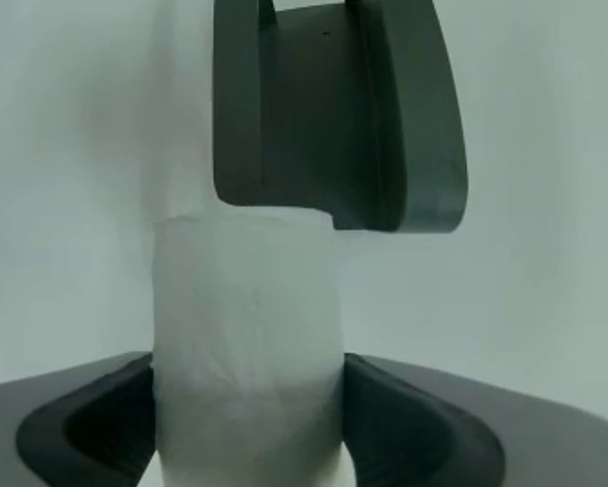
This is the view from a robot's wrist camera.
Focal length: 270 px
Camera-to-spot at (304, 143) range? Answer in a sentence.
The photo places the spot at (304, 143) at a depth of 0.166 m.
For the log: distance between the spot at (473, 238) and the spot at (447, 308)? Answer in a sentence.
Taking depth into account, the spot at (473, 238) and the spot at (447, 308) are 0.047 m apart.
Depth to the spot at (491, 192), please. Answer in a sentence.
From the look of it, the spot at (491, 192) is 0.162 m from the camera.
For my depth test, please say which of the spot at (342, 265) and the spot at (55, 256) is the farther object. Answer in a sentence.
Of the spot at (342, 265) and the spot at (55, 256), the more remote from the camera is the spot at (55, 256).
What's the distance from my viewpoint to the spot at (473, 238)? Tell me briefly.
The depth of the spot at (473, 238) is 0.165 m.
Does the camera see the spot at (447, 308) at a greater distance than the spot at (471, 397)? Return a boolean.
True
